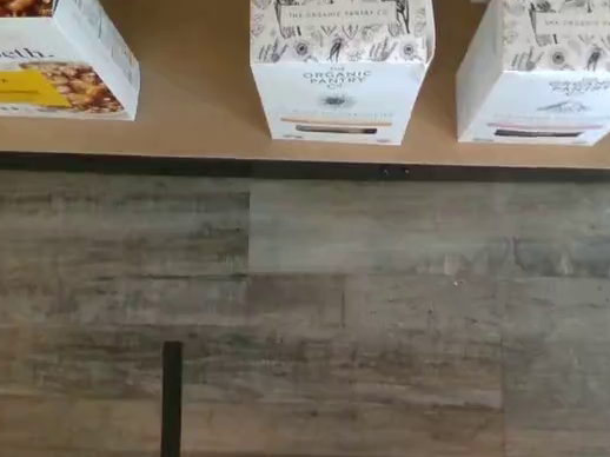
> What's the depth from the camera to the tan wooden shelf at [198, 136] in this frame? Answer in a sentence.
Looking through the camera, the tan wooden shelf at [198, 136] is about 66.1cm away.
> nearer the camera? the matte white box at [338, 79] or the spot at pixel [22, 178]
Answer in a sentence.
In the comparison between the matte white box at [338, 79] and the spot at pixel [22, 178], the closer to the camera is the matte white box at [338, 79].
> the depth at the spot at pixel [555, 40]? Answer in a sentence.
The distance from the camera to the spot at pixel [555, 40] comes out to 47.3cm.
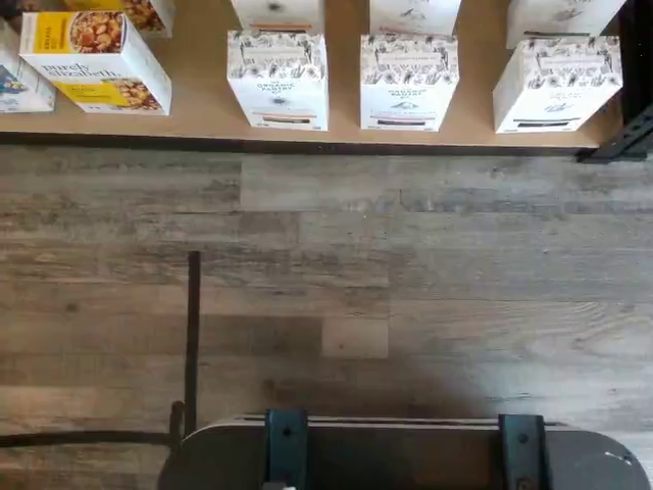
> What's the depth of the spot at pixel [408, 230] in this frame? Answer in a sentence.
Looking through the camera, the spot at pixel [408, 230] is about 99.7cm away.
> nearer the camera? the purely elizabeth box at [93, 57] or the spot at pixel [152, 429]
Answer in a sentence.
In the comparison between the purely elizabeth box at [93, 57] and the spot at pixel [152, 429], the closer to the camera is the purely elizabeth box at [93, 57].
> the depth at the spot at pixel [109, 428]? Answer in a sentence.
The distance from the camera to the spot at pixel [109, 428] comes out to 97.1cm.
